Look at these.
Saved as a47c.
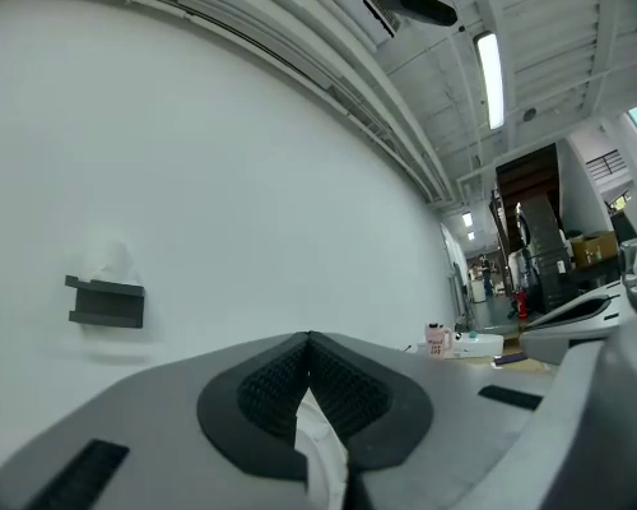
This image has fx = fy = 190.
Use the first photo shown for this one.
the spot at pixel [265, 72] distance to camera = 0.926 m
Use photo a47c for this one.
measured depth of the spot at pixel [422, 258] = 2.067 m
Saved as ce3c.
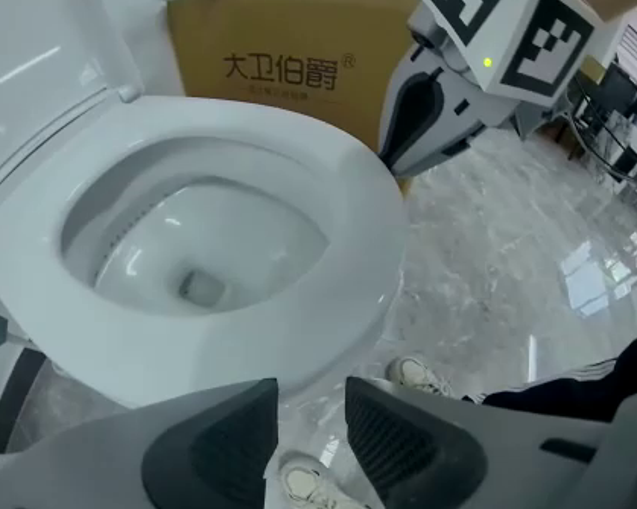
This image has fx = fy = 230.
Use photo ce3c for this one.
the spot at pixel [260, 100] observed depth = 0.611 m
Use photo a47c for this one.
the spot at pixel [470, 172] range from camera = 2.524 m
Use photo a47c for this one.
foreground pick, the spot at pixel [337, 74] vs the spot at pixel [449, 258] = The spot at pixel [337, 74]
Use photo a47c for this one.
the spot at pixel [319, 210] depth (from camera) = 0.944 m
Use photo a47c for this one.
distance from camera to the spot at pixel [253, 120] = 0.756 m
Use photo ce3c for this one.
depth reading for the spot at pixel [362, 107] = 0.532 m
